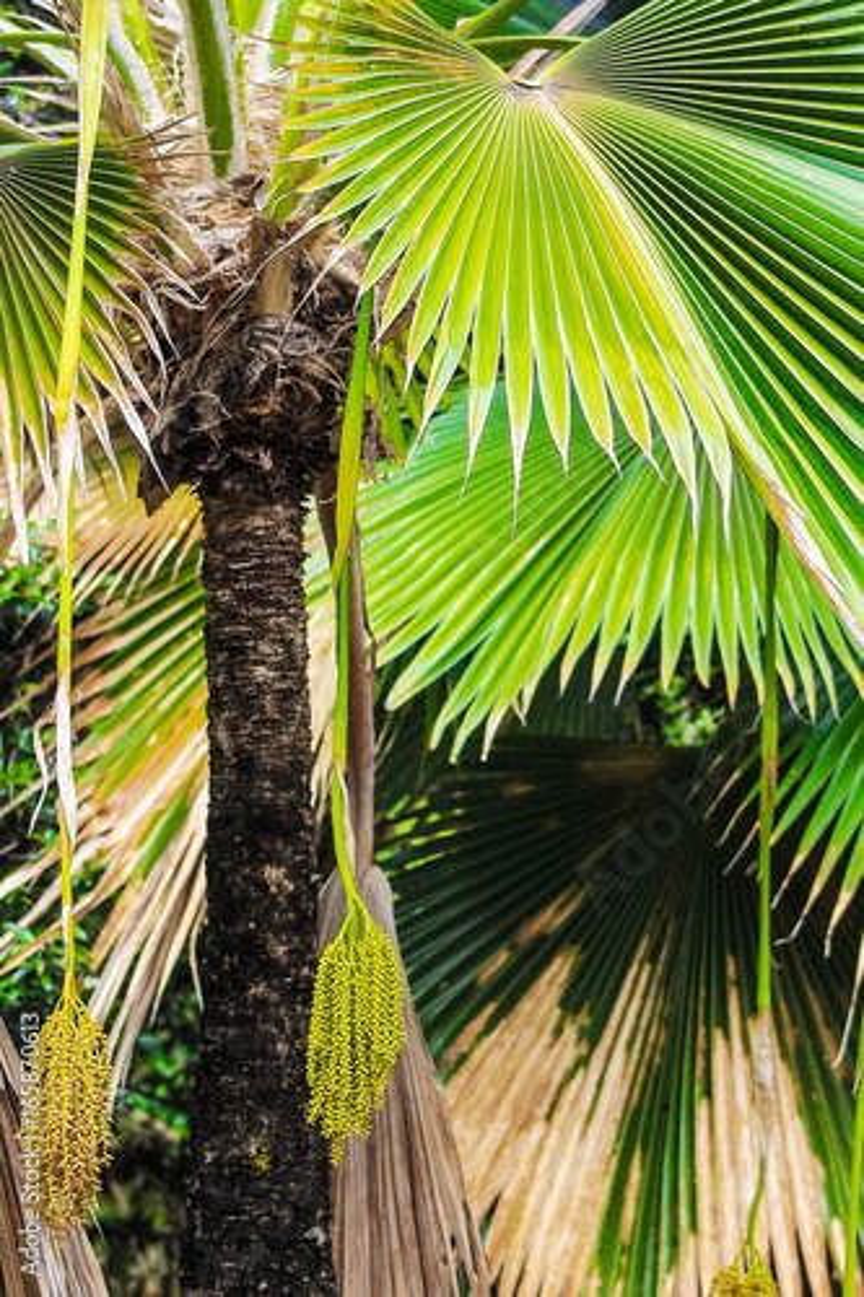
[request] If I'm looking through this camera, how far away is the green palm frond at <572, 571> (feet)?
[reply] 13.5ft
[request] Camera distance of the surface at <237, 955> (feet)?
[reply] 9.7ft
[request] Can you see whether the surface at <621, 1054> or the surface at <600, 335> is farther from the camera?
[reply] the surface at <621, 1054>
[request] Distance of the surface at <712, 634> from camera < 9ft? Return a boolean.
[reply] false
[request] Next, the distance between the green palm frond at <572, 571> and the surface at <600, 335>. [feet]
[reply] 5.1ft
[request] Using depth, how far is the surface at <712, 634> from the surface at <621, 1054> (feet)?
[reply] 2.9ft
